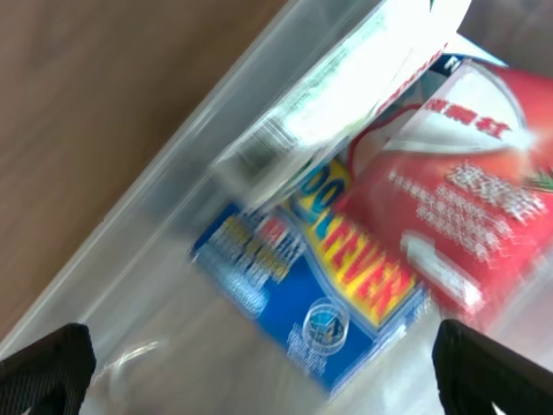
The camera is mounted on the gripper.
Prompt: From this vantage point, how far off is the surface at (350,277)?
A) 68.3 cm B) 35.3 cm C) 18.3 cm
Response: C)

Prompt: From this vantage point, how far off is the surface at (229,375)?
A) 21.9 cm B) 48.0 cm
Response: A)

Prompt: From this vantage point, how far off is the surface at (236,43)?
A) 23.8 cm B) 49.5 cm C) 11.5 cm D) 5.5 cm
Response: A)

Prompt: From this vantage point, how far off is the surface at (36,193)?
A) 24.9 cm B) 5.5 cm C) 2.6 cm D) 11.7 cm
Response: A)

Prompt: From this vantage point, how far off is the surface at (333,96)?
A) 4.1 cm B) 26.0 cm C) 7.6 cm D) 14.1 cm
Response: D)

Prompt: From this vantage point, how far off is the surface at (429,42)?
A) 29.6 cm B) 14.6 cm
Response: B)

